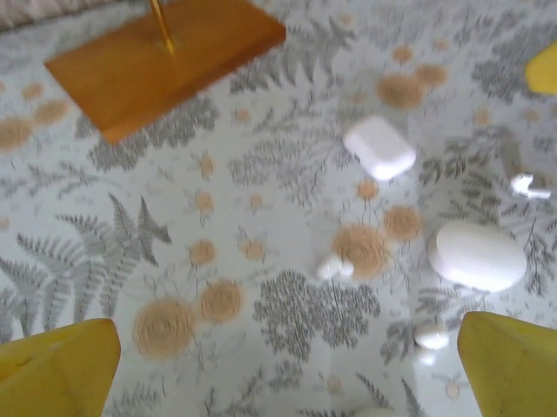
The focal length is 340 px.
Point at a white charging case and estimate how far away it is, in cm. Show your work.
Location: (479, 256)
Endpoints: (470, 285), (485, 226)
Apparent span = sqrt((485 - 470)^2 + (285 - 226)^2) = 61 px
Actual span: about 4.3 cm
Distance from the camera = focal length * actual span / apparent span = 340 * 4.3 / 61 = 24.0 cm
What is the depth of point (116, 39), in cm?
34.2
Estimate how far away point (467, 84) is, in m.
0.332
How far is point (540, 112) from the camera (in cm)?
31.4
